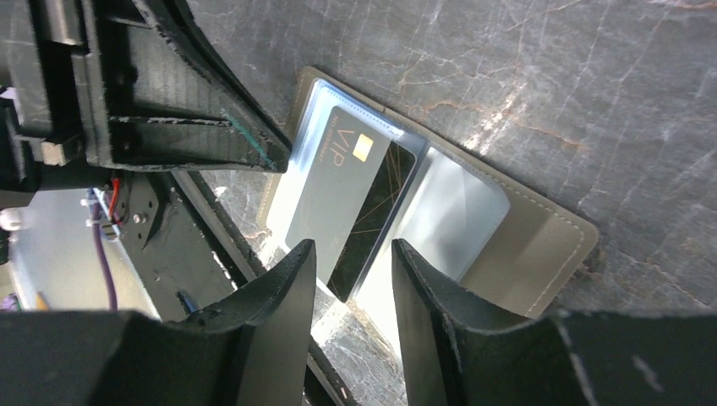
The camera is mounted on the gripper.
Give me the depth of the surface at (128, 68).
About 6.0 in.
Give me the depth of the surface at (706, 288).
About 4.5 in.
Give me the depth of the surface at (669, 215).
About 4.6 in.
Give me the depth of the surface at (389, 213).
About 6.6 in.
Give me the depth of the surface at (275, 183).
About 8.8 in.
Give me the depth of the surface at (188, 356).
About 1.7 in.
